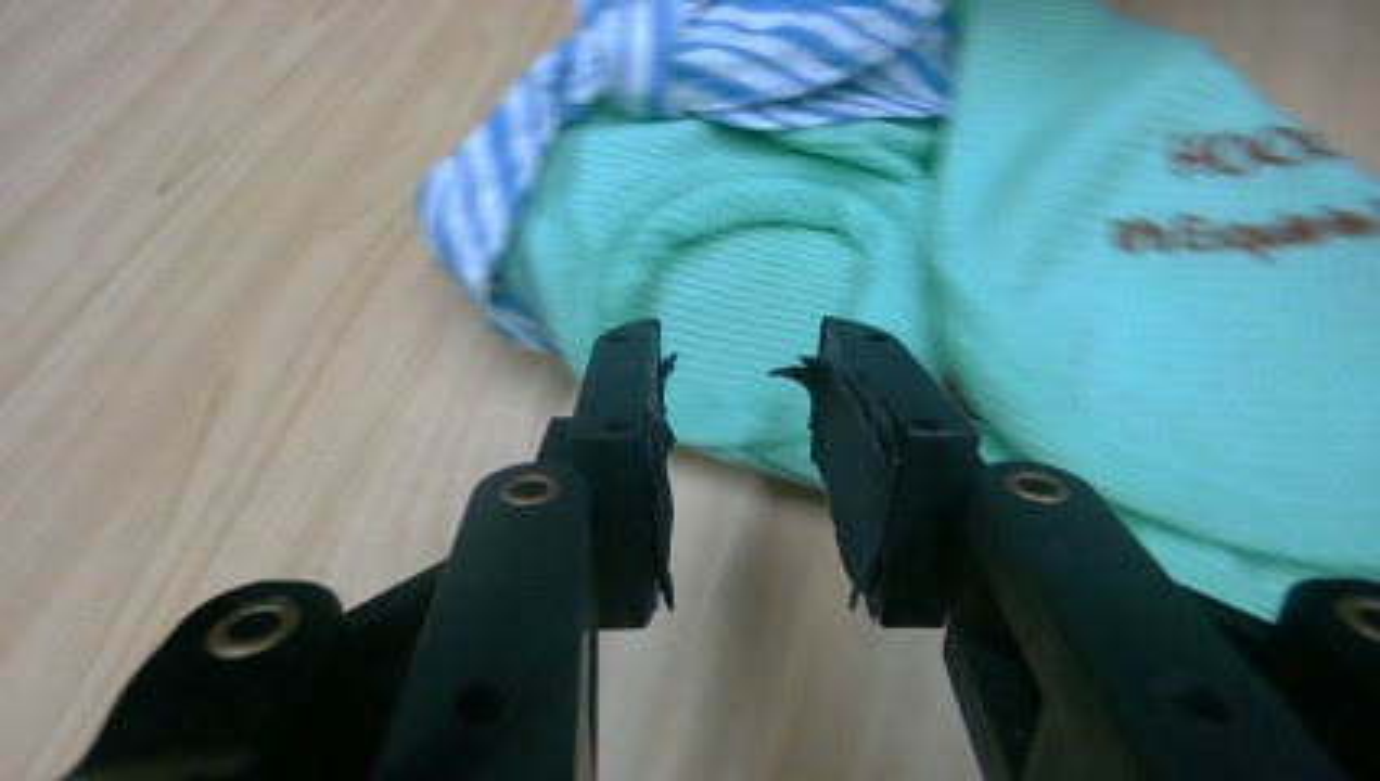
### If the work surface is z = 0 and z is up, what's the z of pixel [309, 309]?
0.0 cm.

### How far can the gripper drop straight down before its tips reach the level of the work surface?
3.0 cm.

